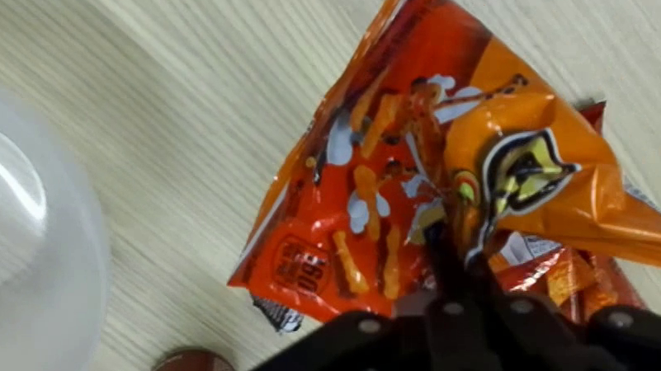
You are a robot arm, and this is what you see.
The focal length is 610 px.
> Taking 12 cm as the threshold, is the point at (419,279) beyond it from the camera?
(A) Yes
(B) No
A
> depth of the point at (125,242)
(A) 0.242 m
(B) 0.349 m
B
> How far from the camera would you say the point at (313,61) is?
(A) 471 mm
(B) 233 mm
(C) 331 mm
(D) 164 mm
C
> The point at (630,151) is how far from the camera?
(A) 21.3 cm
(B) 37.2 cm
B
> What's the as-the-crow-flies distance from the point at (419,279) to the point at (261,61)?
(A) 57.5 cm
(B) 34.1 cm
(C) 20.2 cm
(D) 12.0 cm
C
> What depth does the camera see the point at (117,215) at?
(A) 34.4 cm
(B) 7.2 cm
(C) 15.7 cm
A
